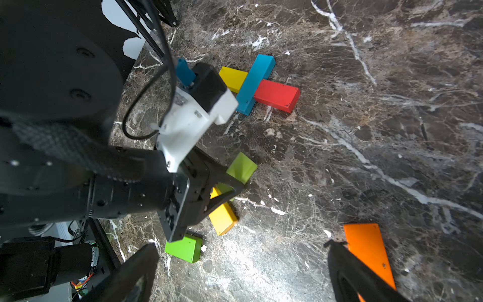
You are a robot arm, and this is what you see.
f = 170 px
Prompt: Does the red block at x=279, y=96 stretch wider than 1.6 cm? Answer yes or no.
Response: Yes.

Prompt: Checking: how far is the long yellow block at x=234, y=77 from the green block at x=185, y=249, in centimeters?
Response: Roughly 26.3 cm.

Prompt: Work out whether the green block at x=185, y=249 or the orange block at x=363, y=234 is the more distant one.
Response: The green block.

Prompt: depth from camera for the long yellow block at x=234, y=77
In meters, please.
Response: Roughly 0.284 m.

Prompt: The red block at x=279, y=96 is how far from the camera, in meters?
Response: Roughly 0.237 m.

